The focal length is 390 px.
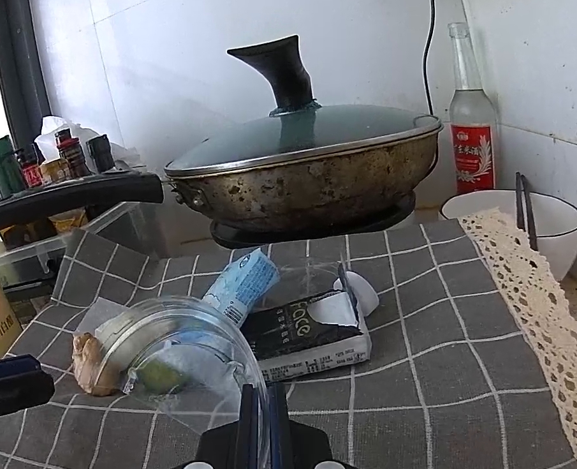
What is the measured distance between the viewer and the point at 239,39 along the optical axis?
0.553 m

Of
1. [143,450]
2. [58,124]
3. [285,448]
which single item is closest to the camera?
[285,448]

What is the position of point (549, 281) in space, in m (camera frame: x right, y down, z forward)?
(0.158, 0.022, 0.197)

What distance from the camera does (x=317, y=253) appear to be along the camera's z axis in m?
0.317

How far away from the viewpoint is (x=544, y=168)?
0.383 m

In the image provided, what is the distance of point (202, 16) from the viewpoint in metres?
0.543

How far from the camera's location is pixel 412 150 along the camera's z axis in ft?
1.068

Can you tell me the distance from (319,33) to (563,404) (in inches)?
21.84

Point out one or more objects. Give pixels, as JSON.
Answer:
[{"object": "clear plastic container", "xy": [175, 338]}]

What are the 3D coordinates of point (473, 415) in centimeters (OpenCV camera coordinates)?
(7.9, 7.2, 13.7)

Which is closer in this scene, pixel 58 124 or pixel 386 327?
pixel 386 327

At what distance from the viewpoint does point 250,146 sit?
340 mm

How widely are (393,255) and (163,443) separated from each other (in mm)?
212

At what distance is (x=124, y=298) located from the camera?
32.8 cm

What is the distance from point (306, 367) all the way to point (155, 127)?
541 millimetres

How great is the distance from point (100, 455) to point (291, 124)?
1.059ft

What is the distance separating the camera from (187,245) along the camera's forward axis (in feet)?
2.066

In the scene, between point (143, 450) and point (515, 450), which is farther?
point (143, 450)
